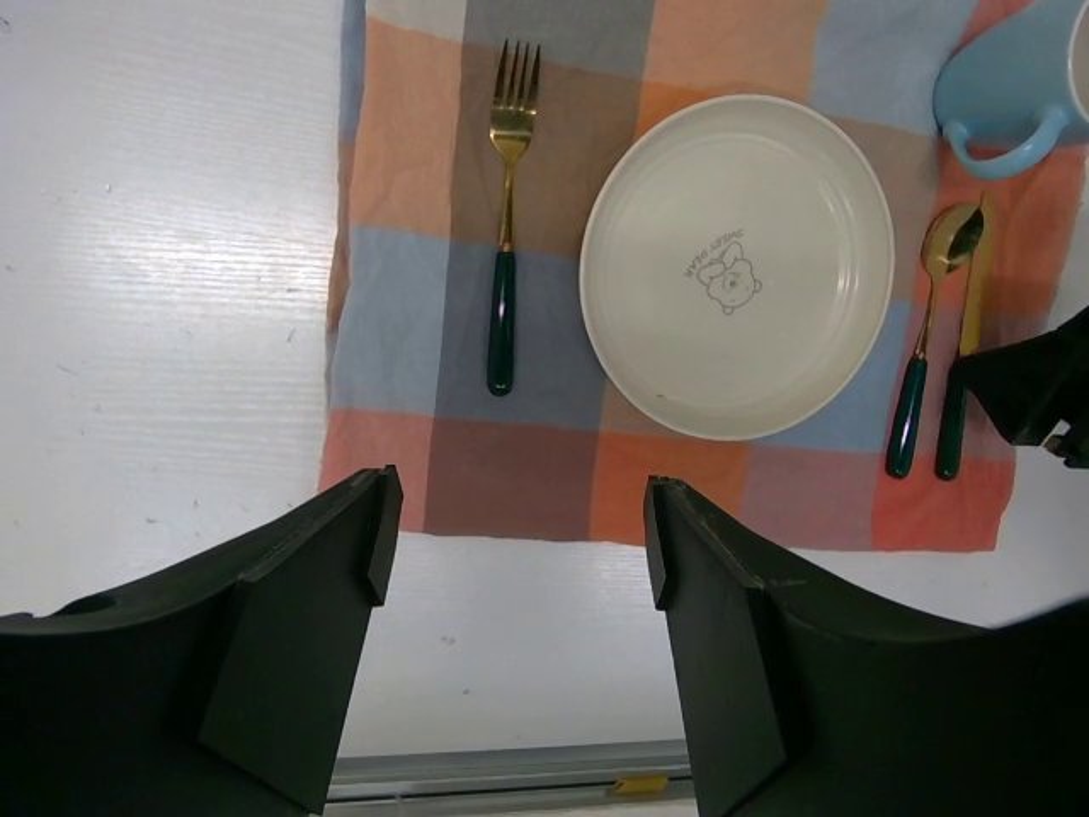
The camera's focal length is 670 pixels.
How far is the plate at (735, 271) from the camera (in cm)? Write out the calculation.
True size ~ 19.8 cm
Edge pixels: (736, 96), (736, 438)
Size in the image = 438 - 96 = 342 px
Depth = focal length * true size / size in the image = 670 * 19.8 / 342 = 38.8 cm
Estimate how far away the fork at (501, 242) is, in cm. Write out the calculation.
True size ~ 18.7 cm
Edge pixels: (489, 388), (519, 44)
Size in the image = sqrt((519 - 489)**2 + (388 - 44)**2) = 345 px
Depth = focal length * true size / size in the image = 670 * 18.7 / 345 = 36.3 cm
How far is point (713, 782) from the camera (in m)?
0.099
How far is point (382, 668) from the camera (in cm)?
42.4
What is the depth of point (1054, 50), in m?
0.328
